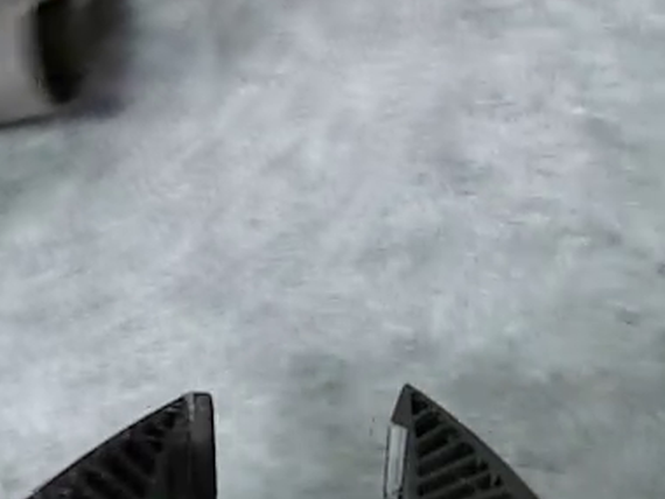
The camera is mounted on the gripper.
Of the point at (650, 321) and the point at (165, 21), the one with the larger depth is the point at (165, 21).
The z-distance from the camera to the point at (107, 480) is 103 millimetres.
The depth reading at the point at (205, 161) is 161 millimetres.
